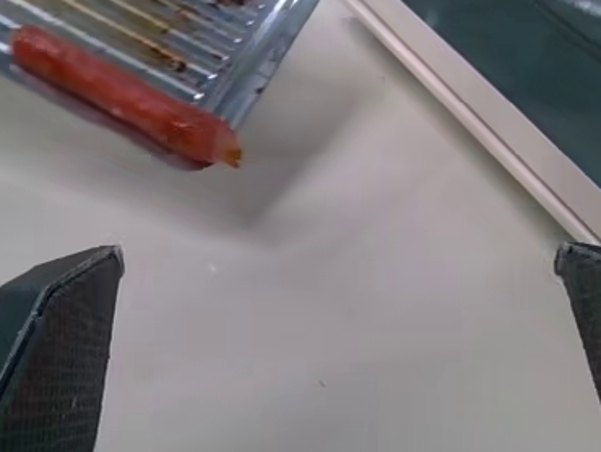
Operator: Measured from the camera, is the spot at pixel (109,262) farther than the spot at pixel (475,212)?
A: No B: Yes
Robot: A: No
Operator: Tell me the distance between the camera and the spot at pixel (423,44).
A: 13.2 inches B: 28.9 inches
Robot: A: 13.2 inches
Operator: Determine whether the spot at pixel (567,275) is positioned at a distance of less than 7 inches from the camera.
A: No B: Yes
Robot: B: Yes
Operator: Say how far the spot at pixel (475,212) is from the spot at pixel (286,262).
A: 5.9 inches B: 4.0 inches
Robot: B: 4.0 inches
Operator: What is the distance between the camera and the spot at pixel (90,311)?
A: 15.1 inches B: 1.5 inches C: 7.1 inches D: 3.3 inches
Robot: D: 3.3 inches
